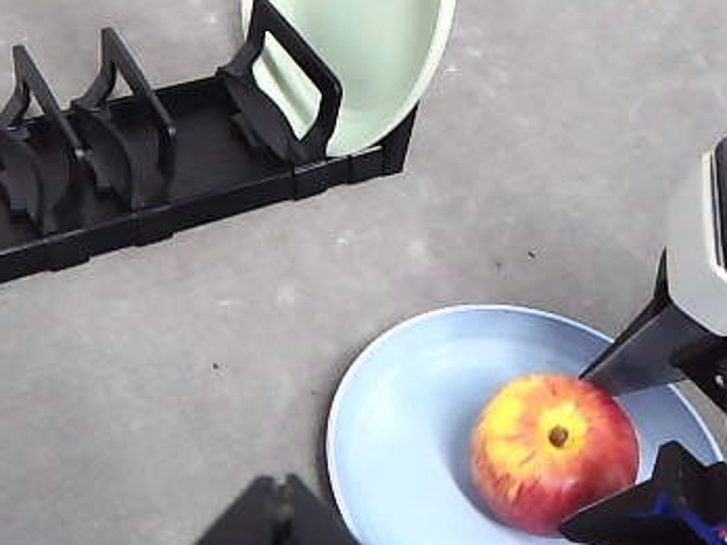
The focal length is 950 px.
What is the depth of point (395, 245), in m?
0.581
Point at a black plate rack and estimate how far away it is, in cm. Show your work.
Pixel: (49, 188)
Endpoints: (29, 52), (67, 266)
Size in the image = sqrt((67 - 29)^2 + (266 - 52)^2) = 217 px
Actual size ≈ 12.6 cm
Depth = focal length * actual size / size in the image = 950 * 12.6 / 217 = 55.2 cm
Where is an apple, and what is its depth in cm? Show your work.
Pixel: (550, 439)
Endpoints: (480, 491), (615, 403)
Size in the image = sqrt((615 - 480)^2 + (491 - 403)^2) = 161 px
Actual size ≈ 7.4 cm
Depth = focal length * actual size / size in the image = 950 * 7.4 / 161 = 43.7 cm
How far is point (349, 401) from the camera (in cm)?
47.9
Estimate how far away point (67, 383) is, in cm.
49.6
